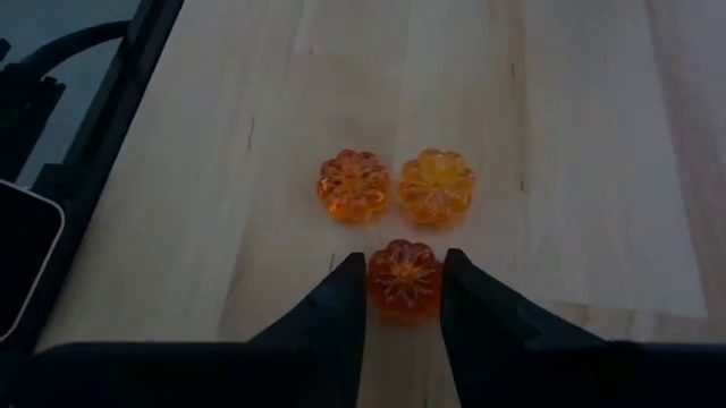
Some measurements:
1. Tell me if the surface at (420, 141) is nearer to the camera than 6 cm.
No
2. Tell me if the surface at (373, 30) is nearer to the camera than 20 cm.
Yes
3. Tell me if the surface at (344, 109) is nearer to the camera than 23 cm.
Yes
4. Tell me if the surface at (326, 203) is nearer to the camera than 5 cm.
No
5. Tell me if the surface at (344, 134) is nearer to the camera than 22 cm.
Yes
6. Tell me if the surface at (477, 241) is nearer to the camera than 15 cm.
Yes
